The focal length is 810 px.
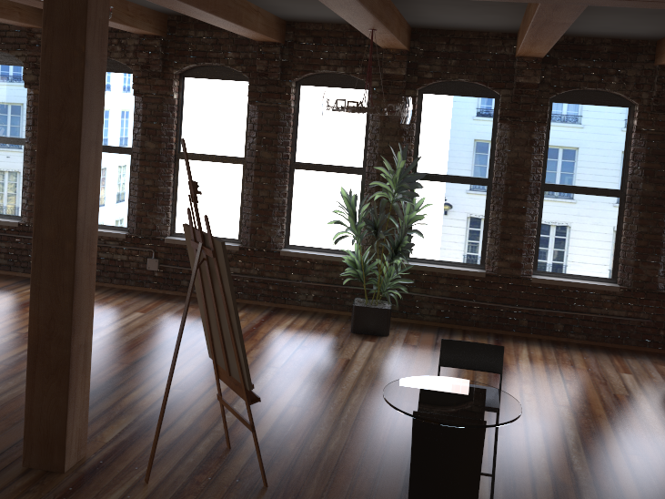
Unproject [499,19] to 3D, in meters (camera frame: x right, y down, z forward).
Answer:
(1.64, -2.24, 7.71)

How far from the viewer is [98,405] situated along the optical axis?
6.30 m

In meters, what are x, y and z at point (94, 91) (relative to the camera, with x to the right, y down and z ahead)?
(-1.47, -0.97, 4.90)

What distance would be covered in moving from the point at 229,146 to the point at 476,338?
3701 millimetres

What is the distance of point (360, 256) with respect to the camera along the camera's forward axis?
29.4 feet

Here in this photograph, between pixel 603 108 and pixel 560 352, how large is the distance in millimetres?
2740

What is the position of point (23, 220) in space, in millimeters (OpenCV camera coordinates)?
(-3955, -369, 10308)

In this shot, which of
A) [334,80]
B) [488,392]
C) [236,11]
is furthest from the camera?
[334,80]

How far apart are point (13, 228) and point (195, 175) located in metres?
2.49

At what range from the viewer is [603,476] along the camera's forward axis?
5738mm

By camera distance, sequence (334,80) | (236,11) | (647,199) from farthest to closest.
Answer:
(334,80)
(647,199)
(236,11)

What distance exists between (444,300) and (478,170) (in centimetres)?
155

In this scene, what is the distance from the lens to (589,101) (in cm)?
891

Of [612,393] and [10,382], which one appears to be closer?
[10,382]

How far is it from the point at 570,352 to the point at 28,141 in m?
6.98

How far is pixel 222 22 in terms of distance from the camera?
7.33 meters

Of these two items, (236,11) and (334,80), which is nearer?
(236,11)

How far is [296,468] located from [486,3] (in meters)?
4.06

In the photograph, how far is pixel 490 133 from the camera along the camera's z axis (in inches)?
362

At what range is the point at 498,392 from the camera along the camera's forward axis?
447cm

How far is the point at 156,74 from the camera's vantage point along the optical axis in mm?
9543

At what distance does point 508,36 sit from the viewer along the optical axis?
345 inches

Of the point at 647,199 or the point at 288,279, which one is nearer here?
the point at 647,199
